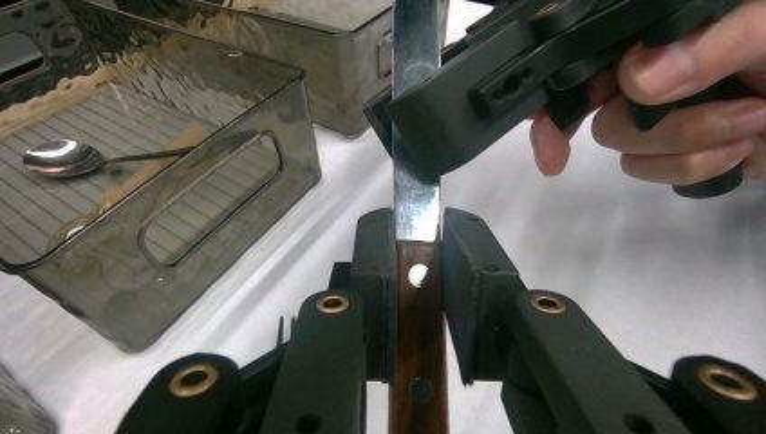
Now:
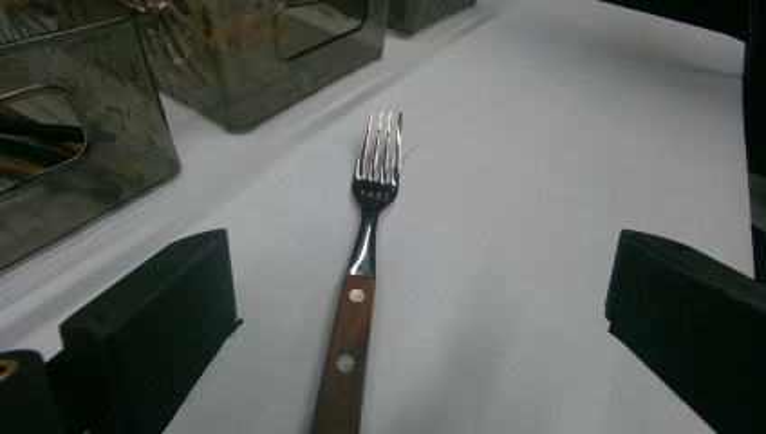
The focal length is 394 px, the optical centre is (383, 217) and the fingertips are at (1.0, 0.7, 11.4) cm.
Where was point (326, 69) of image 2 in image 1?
[253, 221]
